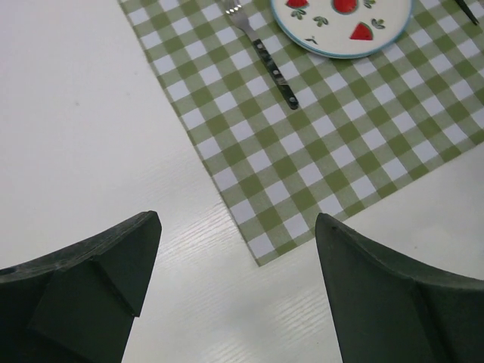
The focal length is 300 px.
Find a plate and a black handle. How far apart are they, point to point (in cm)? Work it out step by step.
Plate: at (333, 28), depth: about 42.5 cm
Black handle: at (277, 77), depth: about 40.6 cm
Difference in the image plane: about 11.5 cm
Depth difference = 42.5 - 40.6 = 1.9 cm
Straight-line distance = sqrt(difference in the image plane^2 + depth difference^2) = sqrt(11.5^2 + 1.9^2) = 11.7 cm
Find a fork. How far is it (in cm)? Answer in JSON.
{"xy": [239, 18], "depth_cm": 43.7}
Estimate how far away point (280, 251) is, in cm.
36.1
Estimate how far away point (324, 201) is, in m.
0.375
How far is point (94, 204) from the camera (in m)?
0.377
